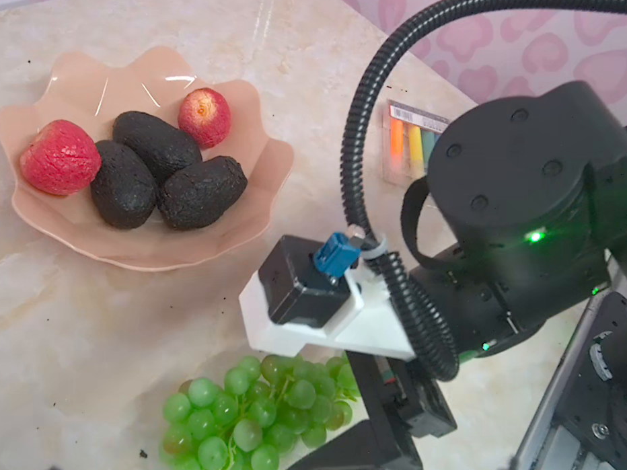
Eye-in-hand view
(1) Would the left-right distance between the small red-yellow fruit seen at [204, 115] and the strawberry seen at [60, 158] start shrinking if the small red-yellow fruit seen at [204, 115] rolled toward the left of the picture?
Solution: yes
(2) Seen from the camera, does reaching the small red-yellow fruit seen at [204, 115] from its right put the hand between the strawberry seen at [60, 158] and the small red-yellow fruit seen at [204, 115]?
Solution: no
